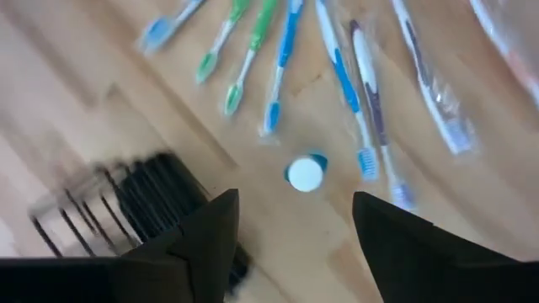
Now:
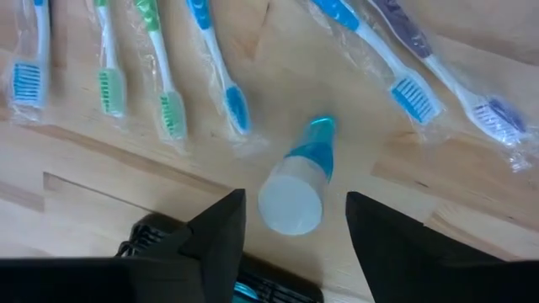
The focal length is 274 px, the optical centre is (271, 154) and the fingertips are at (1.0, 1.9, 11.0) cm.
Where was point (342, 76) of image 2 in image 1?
[337, 132]
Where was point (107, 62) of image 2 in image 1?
[213, 49]
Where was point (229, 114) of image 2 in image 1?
[267, 116]
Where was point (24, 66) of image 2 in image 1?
[164, 22]
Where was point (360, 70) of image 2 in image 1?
[348, 133]
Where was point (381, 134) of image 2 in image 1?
[341, 175]
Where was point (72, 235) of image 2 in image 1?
[98, 137]
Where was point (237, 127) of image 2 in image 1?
[267, 126]
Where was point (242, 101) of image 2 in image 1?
[277, 114]
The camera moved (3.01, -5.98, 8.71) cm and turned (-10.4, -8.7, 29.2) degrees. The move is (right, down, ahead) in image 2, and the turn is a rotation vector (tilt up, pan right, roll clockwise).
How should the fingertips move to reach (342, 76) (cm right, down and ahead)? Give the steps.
Match in image 1: (337, 132)
Lens distortion: small
Corrected for the turn = (337, 132) rotated by (10.4, 8.7, -29.2) degrees = (351, 37)
Parallax in y = 37 - 76 = -39 px
Pixels from centre = 37 - 154 = -117 px
Depth = (focal length * move down - pixels from centre * move ahead) / parallax = (274 * (-5.98) - (-117) * 8.71) / (-39) = (-1638.52 - (-1019.07)) / (-39) = -619.45 / (-39) = 15.9 cm
Right of the camera = (x - centre x) * depth / focal length = (342 - 271) * 15.9 / 274 = 4.1 cm
Down from the camera = (y - centre y) * depth / focal length = (76 - 154) * 15.9 / 274 = -4.5 cm
Offset = (right, down, depth) - fingertips = (4.1, -4.5, 15.9) - (1.0, 1.9, 11.0) = (3.1, -6.4, 4.9) cm
Between the fingers? no
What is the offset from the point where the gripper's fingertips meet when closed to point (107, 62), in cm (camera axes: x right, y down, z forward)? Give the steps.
Match in image 1: (213, 49)
Lens distortion: small
Corrected for the turn = (213, 49) rotated by (10.4, 8.7, -29.2) degrees = (193, 29)
Parallax in x = 193 - 107 = 86 px
Pixels from centre = 193 - 271 = -78 px
Depth = (focal length * move right - pixels from centre * move ahead) / parallax = (274 * 3.01 - (-78) * 8.71) / 86 = (824.74 - (-679.38)) / 86 = 1504.12 / 86 = 17.5 cm
Right of the camera ~ -10.7 cm
Down from the camera ~ -5.9 cm
Offset = (right, down, depth) - fingertips = (-10.7, -5.9, 17.5) - (1.0, 1.9, 11.0) = (-11.7, -7.8, 6.5) cm
Between the fingers? no
